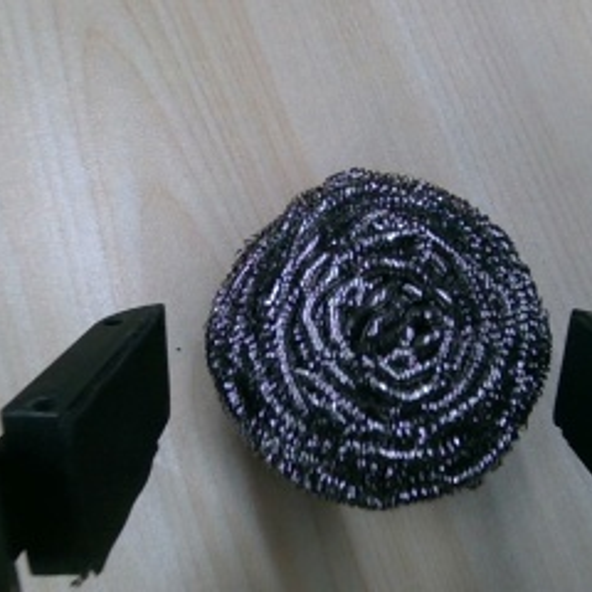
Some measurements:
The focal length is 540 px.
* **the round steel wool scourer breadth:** 0.058 m
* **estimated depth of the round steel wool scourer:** 0.091 m
